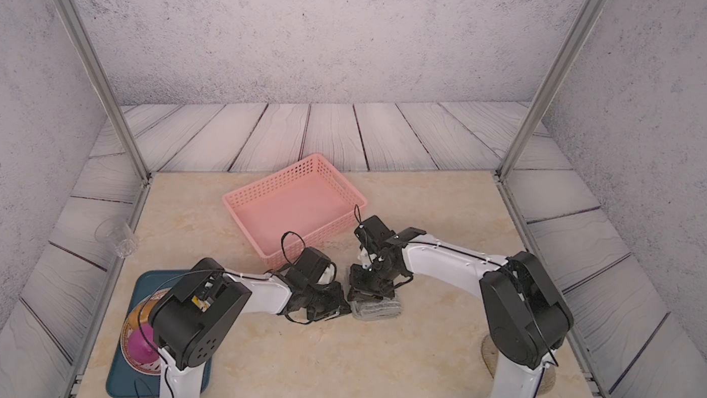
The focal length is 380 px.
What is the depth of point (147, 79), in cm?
102.4
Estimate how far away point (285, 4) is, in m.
0.88
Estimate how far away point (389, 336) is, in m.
0.89
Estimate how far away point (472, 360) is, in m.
0.85
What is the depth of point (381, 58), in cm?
97.8
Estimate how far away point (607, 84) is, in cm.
84.8
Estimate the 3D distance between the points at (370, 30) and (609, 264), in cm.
76.6
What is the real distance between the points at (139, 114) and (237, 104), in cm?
29.3
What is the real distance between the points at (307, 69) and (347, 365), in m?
0.73
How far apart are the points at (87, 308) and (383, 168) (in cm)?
94.5
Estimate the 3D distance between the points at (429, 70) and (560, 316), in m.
0.70
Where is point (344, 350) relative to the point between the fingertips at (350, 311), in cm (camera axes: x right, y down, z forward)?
-1.9, 7.2, -5.2
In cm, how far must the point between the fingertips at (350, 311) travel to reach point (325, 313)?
10.2
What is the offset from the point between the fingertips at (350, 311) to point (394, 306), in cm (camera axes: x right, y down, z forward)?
10.0, -2.0, -2.6
